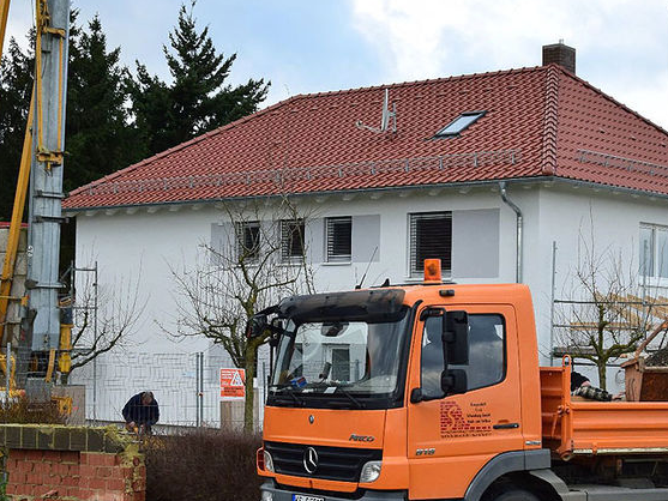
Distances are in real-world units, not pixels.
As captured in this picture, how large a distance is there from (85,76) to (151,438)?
4303cm

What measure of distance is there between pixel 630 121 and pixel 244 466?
2069cm

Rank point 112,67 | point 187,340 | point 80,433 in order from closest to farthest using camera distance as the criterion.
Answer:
point 80,433 < point 187,340 < point 112,67

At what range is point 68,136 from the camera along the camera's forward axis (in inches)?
2111

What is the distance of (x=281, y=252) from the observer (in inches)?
1123

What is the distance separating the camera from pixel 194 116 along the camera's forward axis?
5780cm

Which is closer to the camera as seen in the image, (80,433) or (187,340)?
(80,433)

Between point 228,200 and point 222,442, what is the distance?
1663 centimetres

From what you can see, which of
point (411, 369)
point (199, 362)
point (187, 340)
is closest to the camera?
point (411, 369)

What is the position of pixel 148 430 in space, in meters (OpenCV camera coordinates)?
(-2.20, 2.15, 15.52)

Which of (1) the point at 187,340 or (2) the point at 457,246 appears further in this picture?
(1) the point at 187,340

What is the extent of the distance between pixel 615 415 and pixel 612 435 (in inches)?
7.1

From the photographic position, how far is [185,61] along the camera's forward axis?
58953 millimetres

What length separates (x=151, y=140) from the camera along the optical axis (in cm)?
5603

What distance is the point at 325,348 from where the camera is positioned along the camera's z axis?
11.3 metres

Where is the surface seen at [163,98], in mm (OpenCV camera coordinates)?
(-7274, -6495, 56195)

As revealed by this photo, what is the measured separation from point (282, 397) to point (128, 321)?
2198 cm

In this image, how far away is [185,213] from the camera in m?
32.9

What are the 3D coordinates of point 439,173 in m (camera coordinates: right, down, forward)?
(2.28, -1.67, 27.92)

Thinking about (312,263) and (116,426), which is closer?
(116,426)

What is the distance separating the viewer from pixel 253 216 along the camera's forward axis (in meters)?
30.4

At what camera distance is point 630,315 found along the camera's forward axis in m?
25.5

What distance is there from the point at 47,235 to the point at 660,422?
41.4 ft
